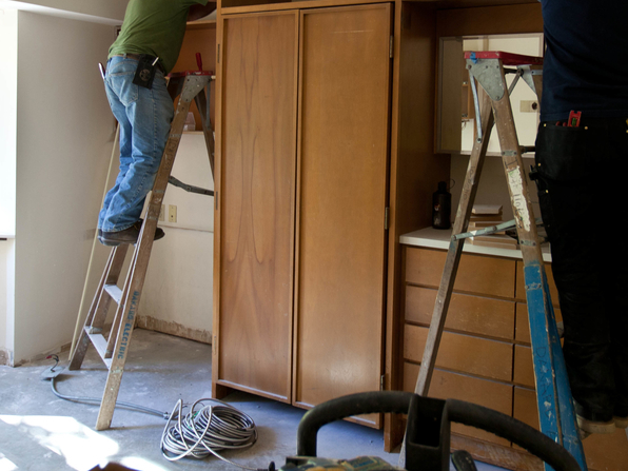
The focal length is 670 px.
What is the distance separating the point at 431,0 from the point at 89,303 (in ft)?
9.71

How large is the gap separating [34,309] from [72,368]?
454 mm

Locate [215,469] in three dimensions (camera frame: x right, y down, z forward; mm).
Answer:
(-411, 969, 2911)

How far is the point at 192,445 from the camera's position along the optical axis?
9.88ft

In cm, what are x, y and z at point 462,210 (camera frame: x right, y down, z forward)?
(52, -9, 232)

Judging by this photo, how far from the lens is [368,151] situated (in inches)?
119

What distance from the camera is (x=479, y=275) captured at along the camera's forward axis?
111 inches

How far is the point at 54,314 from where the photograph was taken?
4.27 meters

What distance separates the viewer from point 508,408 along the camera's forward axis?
2.80 meters

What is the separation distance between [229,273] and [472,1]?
180 cm

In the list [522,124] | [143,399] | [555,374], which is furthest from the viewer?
[143,399]

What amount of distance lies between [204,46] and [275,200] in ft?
4.81

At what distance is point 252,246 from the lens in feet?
11.2

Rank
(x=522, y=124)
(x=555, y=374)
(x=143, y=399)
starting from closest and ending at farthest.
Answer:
(x=555, y=374) → (x=522, y=124) → (x=143, y=399)

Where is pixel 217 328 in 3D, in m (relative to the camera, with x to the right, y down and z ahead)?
(-0.50, 0.47, 3.56)

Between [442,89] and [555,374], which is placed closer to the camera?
[555,374]

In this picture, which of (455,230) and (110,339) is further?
(110,339)

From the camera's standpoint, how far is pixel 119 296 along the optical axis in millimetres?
3691

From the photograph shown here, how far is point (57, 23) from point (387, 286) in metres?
2.65

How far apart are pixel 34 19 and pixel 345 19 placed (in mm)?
2035

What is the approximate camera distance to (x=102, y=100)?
4.42 m

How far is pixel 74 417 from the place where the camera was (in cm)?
338
